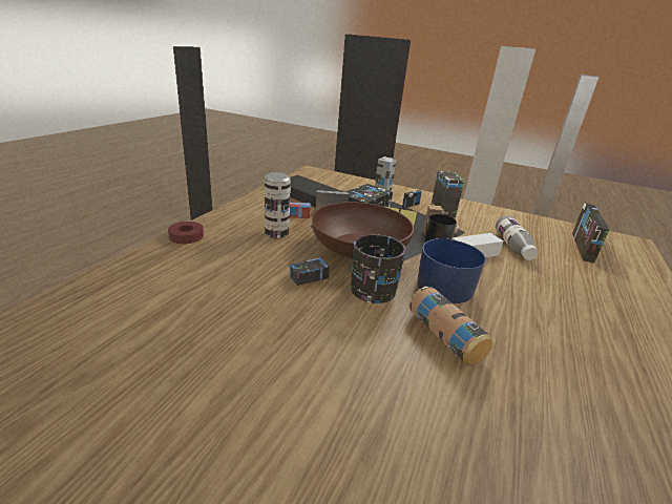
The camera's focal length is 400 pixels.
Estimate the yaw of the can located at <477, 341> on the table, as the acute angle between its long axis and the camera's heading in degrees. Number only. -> 29
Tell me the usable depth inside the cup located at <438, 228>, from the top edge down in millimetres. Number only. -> 54
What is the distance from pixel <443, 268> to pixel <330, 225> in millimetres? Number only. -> 302
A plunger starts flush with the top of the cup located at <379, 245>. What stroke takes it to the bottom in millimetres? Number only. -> 85
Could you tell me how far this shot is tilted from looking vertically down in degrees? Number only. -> 61
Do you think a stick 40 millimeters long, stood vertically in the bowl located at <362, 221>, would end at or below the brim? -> yes
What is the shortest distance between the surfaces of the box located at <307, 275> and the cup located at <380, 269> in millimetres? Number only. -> 44
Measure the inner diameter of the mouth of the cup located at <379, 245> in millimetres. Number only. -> 82
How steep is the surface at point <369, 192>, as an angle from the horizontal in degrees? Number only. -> 0
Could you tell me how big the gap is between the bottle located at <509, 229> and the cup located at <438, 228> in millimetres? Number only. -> 124
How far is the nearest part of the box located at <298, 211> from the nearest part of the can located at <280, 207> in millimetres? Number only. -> 66
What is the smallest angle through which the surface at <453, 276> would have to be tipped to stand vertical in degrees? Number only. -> 1
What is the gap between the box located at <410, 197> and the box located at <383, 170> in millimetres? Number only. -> 91
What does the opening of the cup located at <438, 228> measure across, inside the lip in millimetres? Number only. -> 59
